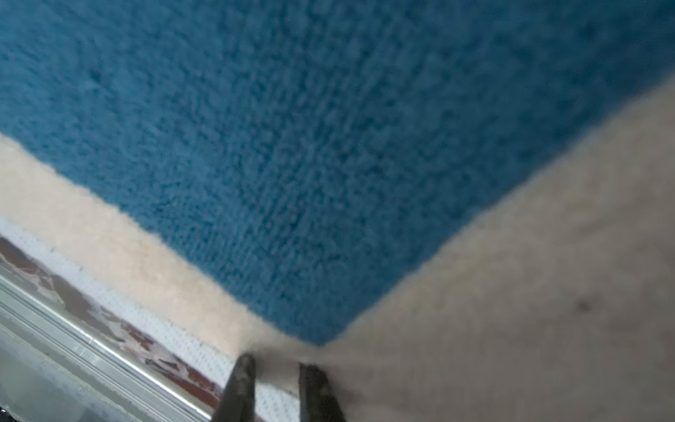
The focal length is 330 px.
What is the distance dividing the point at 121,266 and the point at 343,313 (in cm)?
7.0

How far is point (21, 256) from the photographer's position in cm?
12.0

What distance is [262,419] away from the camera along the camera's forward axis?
0.447ft

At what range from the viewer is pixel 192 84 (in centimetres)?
4.7

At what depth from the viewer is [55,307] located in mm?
142

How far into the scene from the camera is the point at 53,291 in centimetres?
13.1

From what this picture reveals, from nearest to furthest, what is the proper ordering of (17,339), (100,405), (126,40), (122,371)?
(126,40) < (122,371) < (17,339) < (100,405)

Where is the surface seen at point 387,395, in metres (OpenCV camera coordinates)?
(0.011, 0.043, 0.092)

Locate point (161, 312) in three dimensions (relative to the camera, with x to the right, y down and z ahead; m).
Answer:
(-0.059, 0.032, 0.107)

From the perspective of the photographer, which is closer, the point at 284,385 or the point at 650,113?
the point at 650,113

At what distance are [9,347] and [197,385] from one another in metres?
0.19

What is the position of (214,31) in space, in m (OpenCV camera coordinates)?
(-0.018, -0.024, 0.044)

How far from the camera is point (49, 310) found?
0.477 ft

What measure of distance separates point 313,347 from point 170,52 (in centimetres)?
7.5

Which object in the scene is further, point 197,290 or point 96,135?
point 197,290

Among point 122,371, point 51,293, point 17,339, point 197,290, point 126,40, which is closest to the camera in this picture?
point 126,40

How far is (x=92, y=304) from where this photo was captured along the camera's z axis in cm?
12.5

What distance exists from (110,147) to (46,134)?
0.02 m

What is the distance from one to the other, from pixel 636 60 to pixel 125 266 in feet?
0.39

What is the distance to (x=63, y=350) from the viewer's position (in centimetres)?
17.3

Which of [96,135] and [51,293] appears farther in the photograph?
[51,293]

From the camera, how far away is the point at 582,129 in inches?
2.00

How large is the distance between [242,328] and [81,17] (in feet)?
0.27
